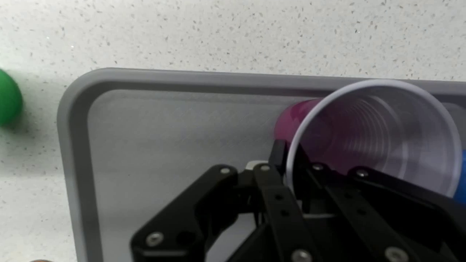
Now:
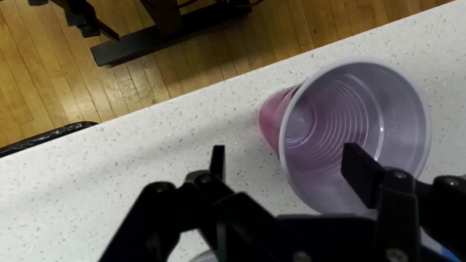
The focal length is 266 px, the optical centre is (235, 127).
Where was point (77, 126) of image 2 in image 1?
out of view
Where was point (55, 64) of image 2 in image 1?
out of view
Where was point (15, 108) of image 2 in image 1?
out of view
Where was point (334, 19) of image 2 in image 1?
out of view
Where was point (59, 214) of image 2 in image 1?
out of view
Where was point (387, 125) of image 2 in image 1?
moved
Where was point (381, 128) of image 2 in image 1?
moved
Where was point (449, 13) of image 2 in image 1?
out of view
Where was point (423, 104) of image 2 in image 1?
moved
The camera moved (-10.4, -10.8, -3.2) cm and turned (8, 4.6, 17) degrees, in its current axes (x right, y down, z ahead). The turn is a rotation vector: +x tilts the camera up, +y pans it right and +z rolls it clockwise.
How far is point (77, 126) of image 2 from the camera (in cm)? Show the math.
Match in image 1: out of view, so can't triangulate
Estimated depth ≈ 58.9 cm
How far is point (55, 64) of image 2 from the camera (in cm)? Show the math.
Match in image 1: out of view, so can't triangulate
Estimated depth ≈ 103.9 cm
